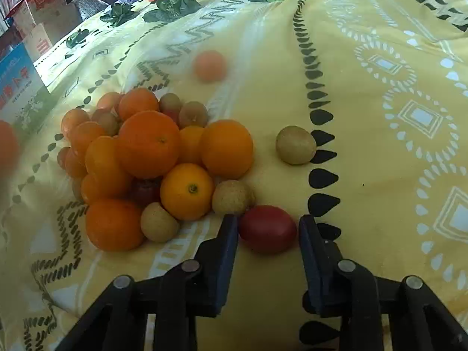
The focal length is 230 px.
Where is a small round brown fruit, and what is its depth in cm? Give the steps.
Location: (294, 143)
Opposite edges: (276, 136), (314, 155)
Size in the image = sqrt((314 - 276)**2 + (155 - 136)**2) = 42 px
Real size ~ 2.6 cm
Distance from the camera = focal length * real size / size in the image = 230 * 2.6 / 42 = 14.2 cm
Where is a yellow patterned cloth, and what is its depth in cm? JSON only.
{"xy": [427, 95], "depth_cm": 17.7}
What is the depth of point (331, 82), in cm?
20.2
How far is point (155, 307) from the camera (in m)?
0.063
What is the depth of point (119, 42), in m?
0.371
